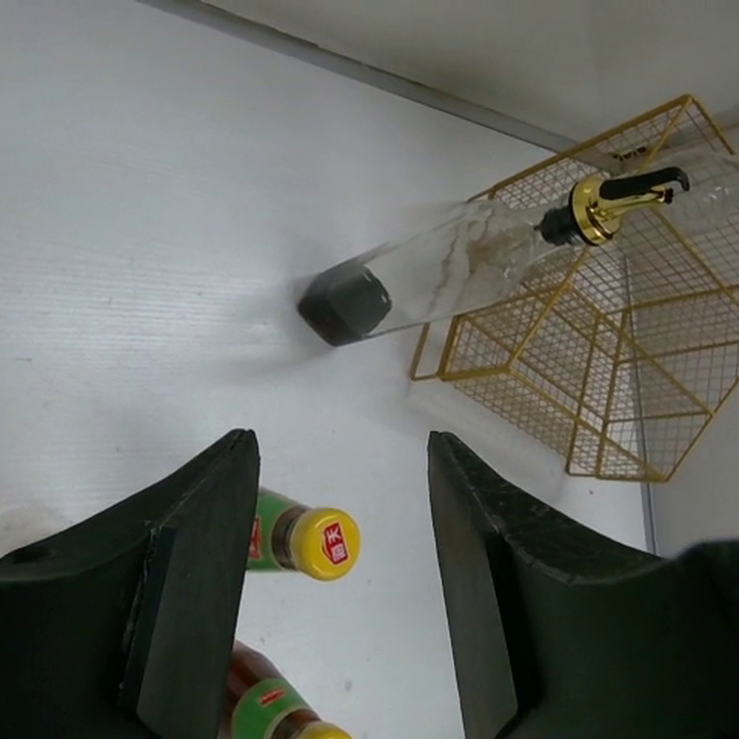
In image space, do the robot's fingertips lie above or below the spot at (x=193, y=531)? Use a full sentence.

The robot's fingertips appear above the spot at (x=193, y=531) in the image.

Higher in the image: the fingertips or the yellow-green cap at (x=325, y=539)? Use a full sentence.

In the image, the fingertips appear higher than the yellow-green cap at (x=325, y=539).

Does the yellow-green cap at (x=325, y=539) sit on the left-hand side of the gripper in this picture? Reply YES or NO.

YES.

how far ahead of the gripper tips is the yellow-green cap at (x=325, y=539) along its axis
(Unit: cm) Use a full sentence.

The fingertips would draw even with the yellow-green cap at (x=325, y=539) after a forward move of 3.5 centimeters.

